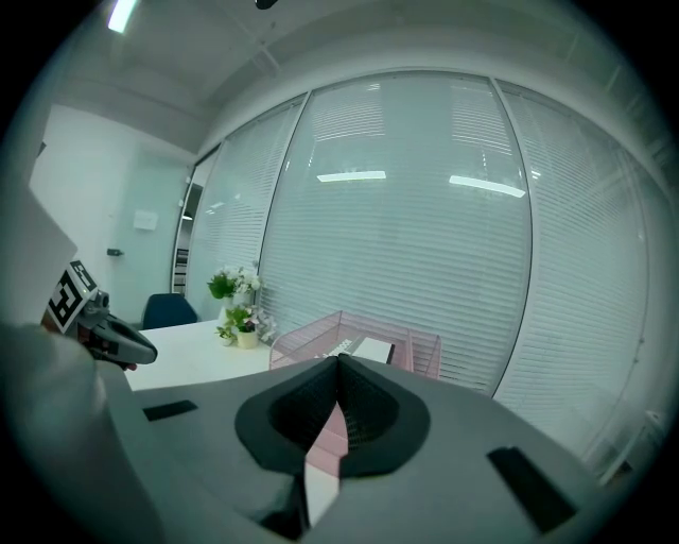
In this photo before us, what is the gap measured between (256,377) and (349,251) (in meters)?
0.540

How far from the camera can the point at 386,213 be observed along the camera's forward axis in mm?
548

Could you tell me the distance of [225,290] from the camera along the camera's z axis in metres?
0.648

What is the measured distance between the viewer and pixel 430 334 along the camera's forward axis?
1.487ft

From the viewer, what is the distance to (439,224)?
1.554 ft

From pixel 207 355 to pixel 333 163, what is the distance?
3.261ft

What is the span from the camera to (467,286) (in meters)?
0.428

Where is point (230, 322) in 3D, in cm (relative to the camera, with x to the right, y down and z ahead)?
(-48.5, 23.3, 61.4)

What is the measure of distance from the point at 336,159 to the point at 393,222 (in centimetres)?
41.0

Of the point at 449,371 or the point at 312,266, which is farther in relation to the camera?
the point at 312,266

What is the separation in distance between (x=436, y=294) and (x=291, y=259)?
0.593 meters

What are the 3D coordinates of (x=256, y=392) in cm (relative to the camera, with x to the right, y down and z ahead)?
(-4.1, 6.0, 6.2)

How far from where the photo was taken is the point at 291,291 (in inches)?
27.17

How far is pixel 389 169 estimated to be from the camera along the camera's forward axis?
21.72 inches

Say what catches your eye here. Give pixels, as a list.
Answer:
- organizer [319, 343]

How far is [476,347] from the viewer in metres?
0.395

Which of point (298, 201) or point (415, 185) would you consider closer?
point (415, 185)
